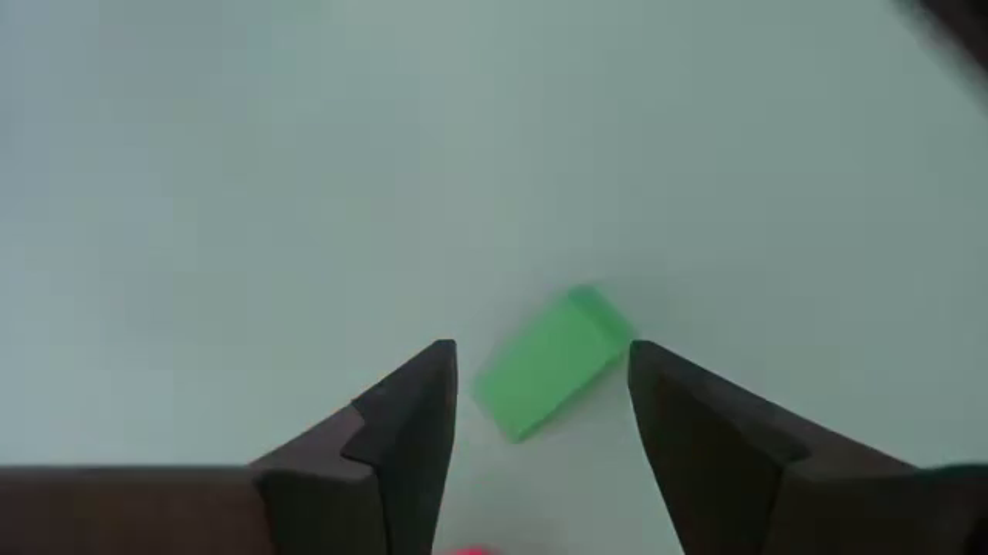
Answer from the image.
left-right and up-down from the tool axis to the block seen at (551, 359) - right by 0.4 inches, down by 1.4 inches
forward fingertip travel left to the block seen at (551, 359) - 2.6 inches
